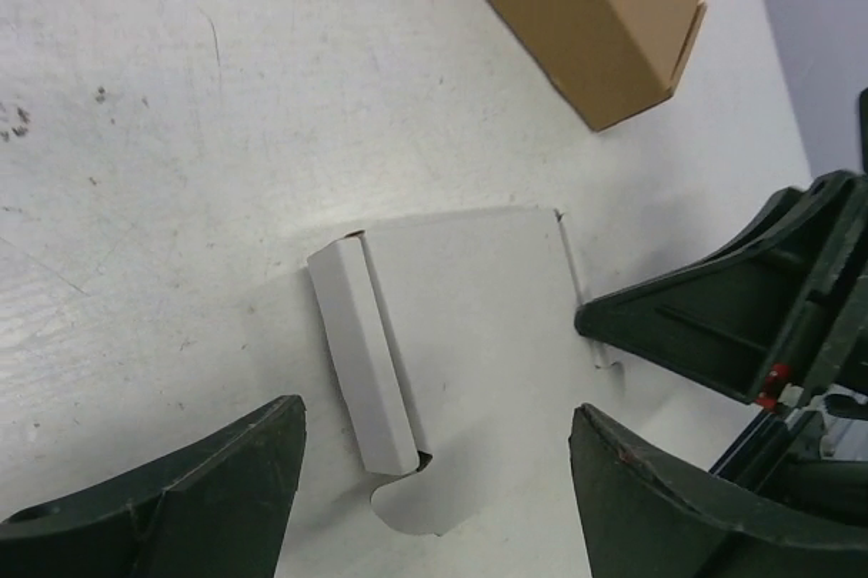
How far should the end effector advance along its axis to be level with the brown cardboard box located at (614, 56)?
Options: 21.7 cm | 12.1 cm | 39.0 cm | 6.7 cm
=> 21.7 cm
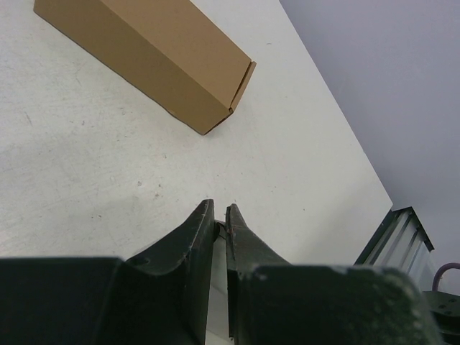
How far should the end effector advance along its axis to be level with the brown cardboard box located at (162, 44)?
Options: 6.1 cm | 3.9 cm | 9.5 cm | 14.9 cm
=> 14.9 cm
